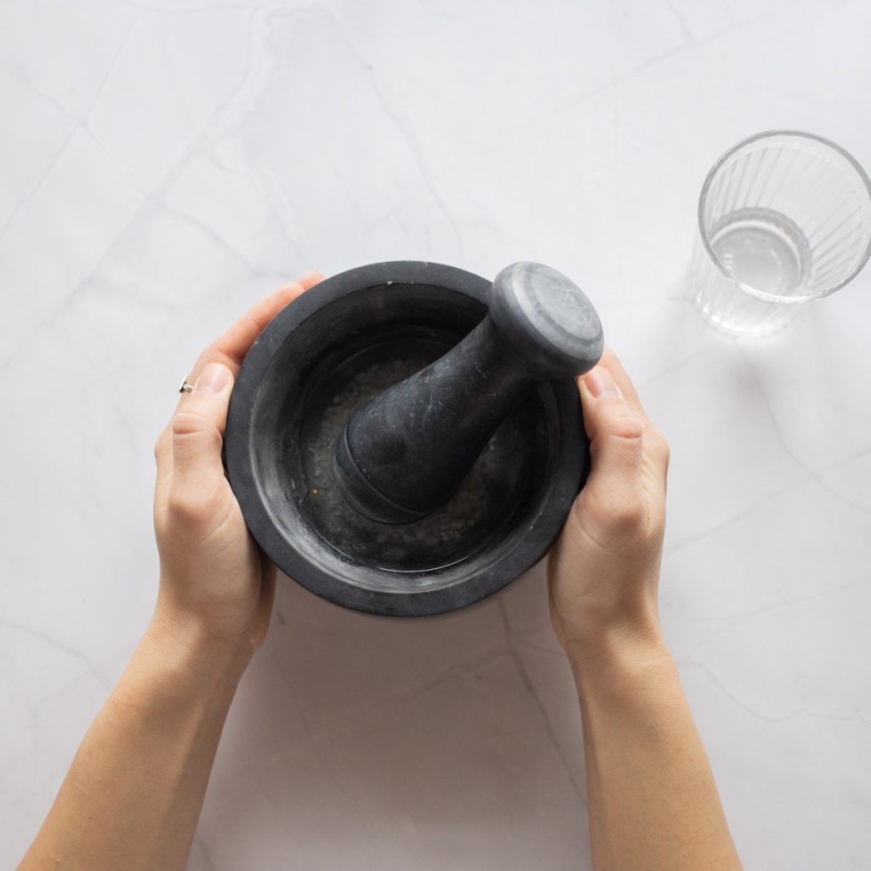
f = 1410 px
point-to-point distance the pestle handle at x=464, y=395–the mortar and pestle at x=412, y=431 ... 30mm
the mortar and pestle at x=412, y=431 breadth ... 135mm
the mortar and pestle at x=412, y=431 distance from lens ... 527mm
